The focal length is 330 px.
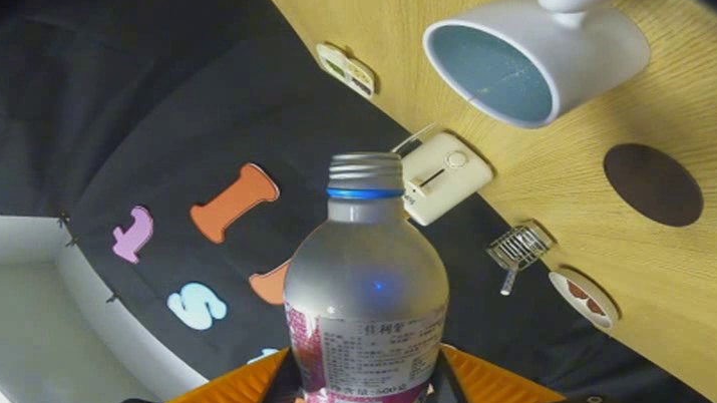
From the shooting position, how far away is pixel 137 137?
32.59 inches

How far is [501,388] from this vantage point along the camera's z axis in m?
0.089

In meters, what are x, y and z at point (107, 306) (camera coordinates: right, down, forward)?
(-1.349, 0.593, 1.292)

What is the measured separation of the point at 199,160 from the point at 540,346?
1.246 m

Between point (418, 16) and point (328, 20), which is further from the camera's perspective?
point (328, 20)

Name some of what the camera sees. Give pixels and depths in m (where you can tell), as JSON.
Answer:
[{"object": "clear plastic bottle", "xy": [363, 304]}, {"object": "cream timer-like box", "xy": [444, 177], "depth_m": 0.502}, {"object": "small cream plaque", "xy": [346, 70], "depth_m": 0.586}, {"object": "small wire rack", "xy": [518, 247]}, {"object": "white cup", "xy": [531, 54], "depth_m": 0.098}, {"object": "dark round coaster", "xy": [654, 183]}]

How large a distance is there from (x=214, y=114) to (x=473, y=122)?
2.326 feet

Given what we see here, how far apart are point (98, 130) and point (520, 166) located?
1057 mm

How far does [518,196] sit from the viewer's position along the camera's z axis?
0.495m

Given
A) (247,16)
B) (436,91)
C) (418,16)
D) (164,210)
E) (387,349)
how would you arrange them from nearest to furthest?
1. (387,349)
2. (418,16)
3. (436,91)
4. (247,16)
5. (164,210)

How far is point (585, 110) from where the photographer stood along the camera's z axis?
0.671ft

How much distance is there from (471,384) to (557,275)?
0.594 metres

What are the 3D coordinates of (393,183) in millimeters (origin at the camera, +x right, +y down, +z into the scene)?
(12, -7, 112)

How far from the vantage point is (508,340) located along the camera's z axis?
0.859 m

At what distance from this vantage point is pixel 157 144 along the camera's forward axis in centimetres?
83.7

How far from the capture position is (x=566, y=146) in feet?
0.886

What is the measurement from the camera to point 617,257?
1.035ft

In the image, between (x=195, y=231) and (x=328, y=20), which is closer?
(x=328, y=20)
